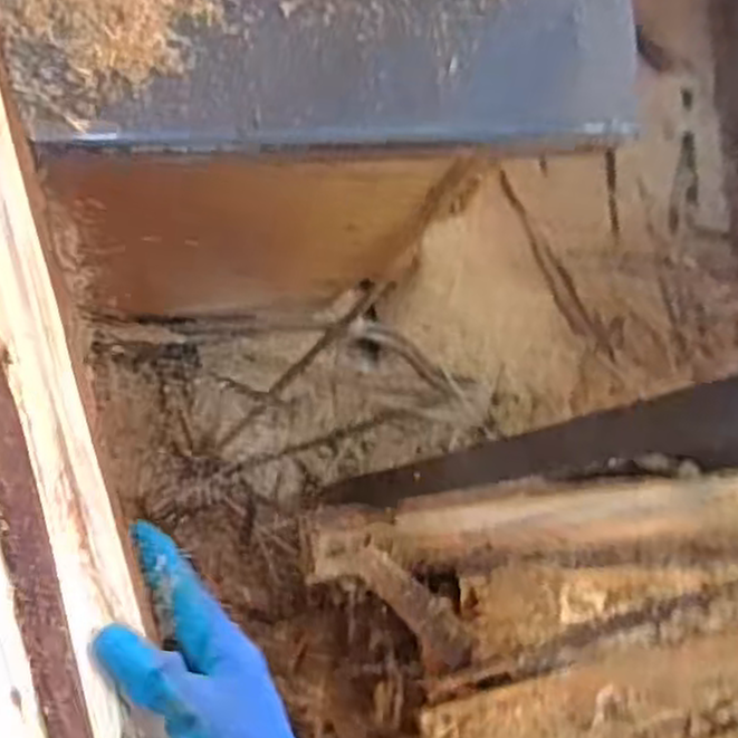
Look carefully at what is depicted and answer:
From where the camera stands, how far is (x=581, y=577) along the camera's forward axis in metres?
1.00

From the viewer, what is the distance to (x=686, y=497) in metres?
1.13

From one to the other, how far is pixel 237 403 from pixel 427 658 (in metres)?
0.53

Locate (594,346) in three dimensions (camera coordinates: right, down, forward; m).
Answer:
(0.346, -0.027, 1.546)

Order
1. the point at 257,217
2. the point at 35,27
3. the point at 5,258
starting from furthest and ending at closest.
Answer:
the point at 257,217 → the point at 35,27 → the point at 5,258

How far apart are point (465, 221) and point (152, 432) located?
0.56 m

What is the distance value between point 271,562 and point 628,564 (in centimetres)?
56.3

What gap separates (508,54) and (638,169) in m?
1.20

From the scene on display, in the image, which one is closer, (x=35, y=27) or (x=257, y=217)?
(x=35, y=27)

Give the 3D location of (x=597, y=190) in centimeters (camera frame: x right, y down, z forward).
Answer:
(36.3, -29.0, 163.8)

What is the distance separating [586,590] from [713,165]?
0.98 m

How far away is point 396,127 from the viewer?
1.822 ft

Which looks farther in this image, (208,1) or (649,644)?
(649,644)

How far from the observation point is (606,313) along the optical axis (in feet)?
5.15

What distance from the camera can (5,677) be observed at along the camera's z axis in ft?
1.22

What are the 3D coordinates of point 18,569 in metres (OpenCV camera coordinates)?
(-0.167, 0.096, 0.389)

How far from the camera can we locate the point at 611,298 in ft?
5.22

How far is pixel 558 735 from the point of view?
0.92 m

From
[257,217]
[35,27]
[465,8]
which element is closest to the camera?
[35,27]

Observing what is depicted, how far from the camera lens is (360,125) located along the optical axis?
21.61 inches

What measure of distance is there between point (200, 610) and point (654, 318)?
130.4cm

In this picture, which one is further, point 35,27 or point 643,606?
point 643,606

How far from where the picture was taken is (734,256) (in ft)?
5.44
